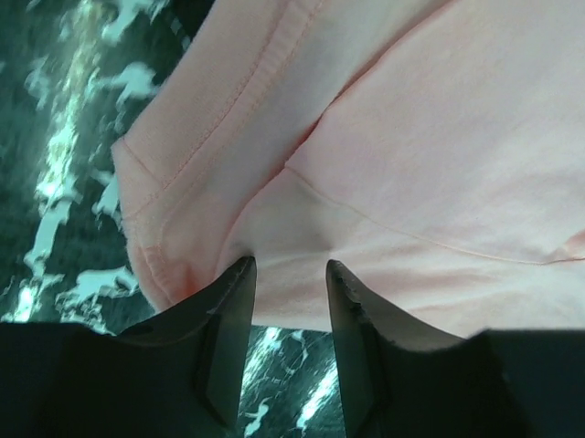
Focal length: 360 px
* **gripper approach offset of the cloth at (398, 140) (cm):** 3.0
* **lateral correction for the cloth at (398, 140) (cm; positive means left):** -4.2
